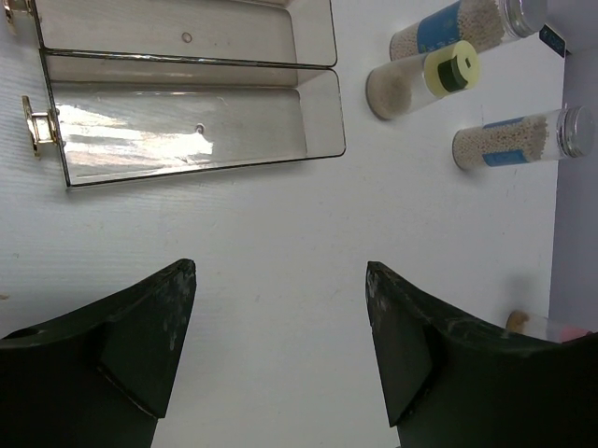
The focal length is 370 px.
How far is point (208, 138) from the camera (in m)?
0.327
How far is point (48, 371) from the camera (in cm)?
6.1
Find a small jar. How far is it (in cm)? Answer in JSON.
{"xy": [489, 23], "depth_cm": 35.1}
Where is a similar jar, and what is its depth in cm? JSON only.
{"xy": [405, 84], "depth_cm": 38.7}
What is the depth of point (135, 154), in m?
0.295
